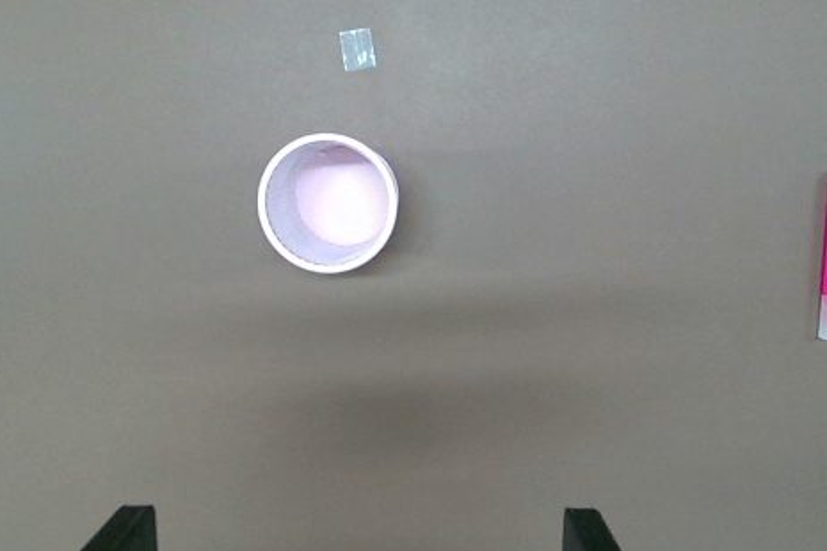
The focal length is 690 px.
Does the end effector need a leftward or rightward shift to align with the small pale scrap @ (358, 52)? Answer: Left
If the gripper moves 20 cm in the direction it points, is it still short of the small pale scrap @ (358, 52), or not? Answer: Yep
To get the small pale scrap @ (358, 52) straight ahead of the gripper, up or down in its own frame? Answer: Up
